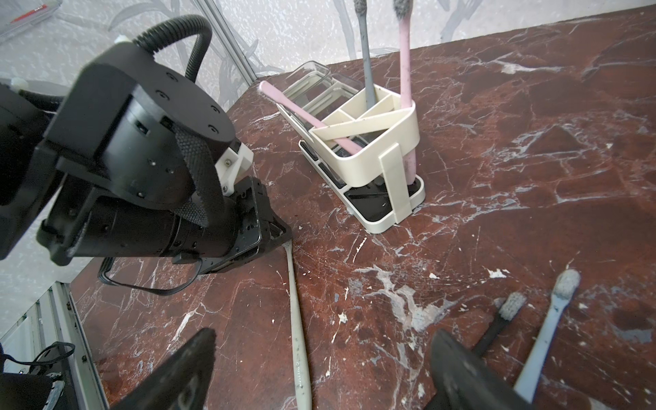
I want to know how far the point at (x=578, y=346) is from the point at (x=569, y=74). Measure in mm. About 302 mm, straight-line.
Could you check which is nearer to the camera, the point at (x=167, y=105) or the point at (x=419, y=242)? The point at (x=167, y=105) is the nearer one.
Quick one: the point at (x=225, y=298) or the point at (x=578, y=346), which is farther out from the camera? The point at (x=225, y=298).
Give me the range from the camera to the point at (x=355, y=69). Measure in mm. The point at (x=355, y=69) sits about 520 mm away.
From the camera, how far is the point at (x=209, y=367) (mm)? About 91 mm.
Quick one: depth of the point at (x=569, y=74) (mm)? I'd say 284 mm.
